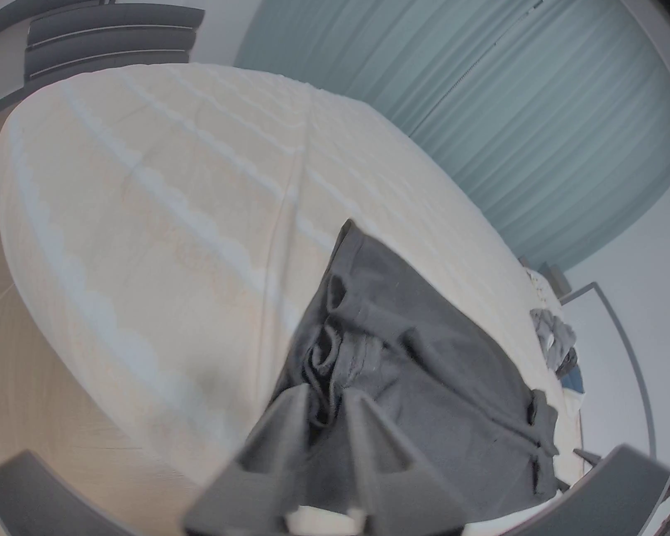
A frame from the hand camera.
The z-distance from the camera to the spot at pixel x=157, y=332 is 7.7 cm.
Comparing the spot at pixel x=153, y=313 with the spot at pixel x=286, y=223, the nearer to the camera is the spot at pixel x=153, y=313.
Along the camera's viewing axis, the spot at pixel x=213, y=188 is 13.9 cm out.
